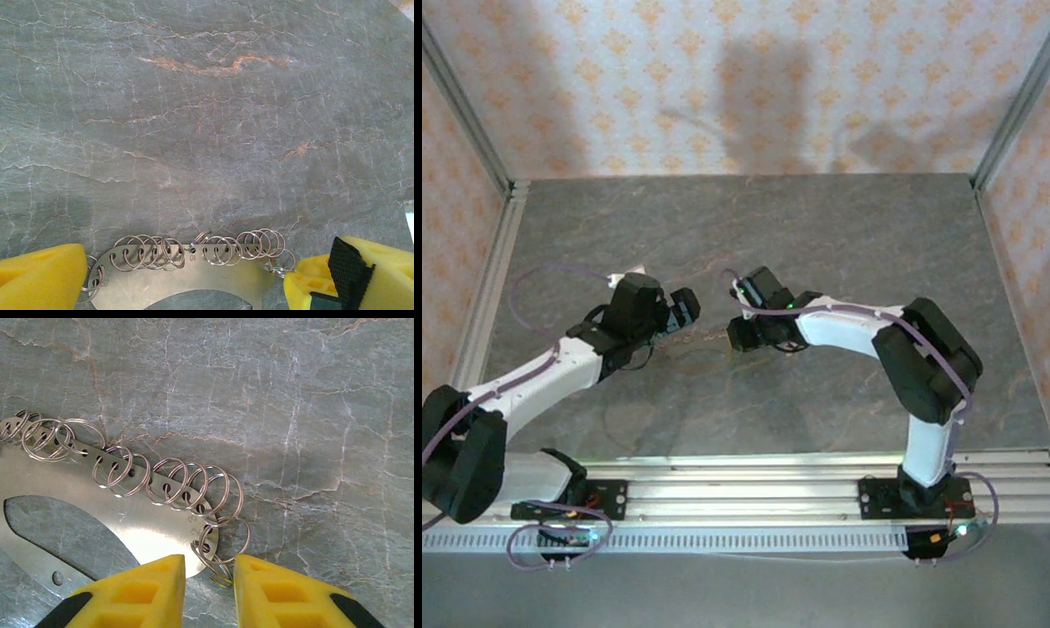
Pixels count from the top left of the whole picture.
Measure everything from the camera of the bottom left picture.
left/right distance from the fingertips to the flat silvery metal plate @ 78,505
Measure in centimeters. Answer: The off-center distance of the flat silvery metal plate @ 78,505 from the gripper centerline is 7.0 centimeters to the left.
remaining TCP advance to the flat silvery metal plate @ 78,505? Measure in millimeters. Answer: Projected onto the approach axis, the distance from the fingertips to the flat silvery metal plate @ 78,505 comes to 43 millimeters.
